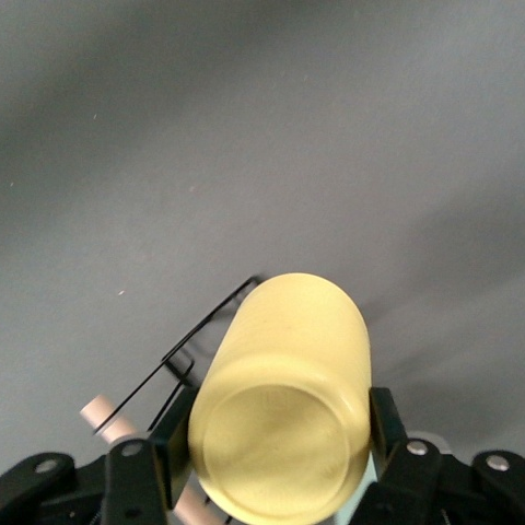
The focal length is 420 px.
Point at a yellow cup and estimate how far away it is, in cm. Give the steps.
Pixel: (278, 438)
Endpoints: (197, 397), (367, 400)
Apparent size = √((367 - 197)² + (400 - 397)²) = 170 px
Physical size ≈ 5.3 cm
Depth = focal length × physical size / apparent size = 420 × 5.3 / 170 = 13.1 cm
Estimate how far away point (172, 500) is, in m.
0.125
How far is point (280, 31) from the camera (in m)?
0.350
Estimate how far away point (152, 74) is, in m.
0.370
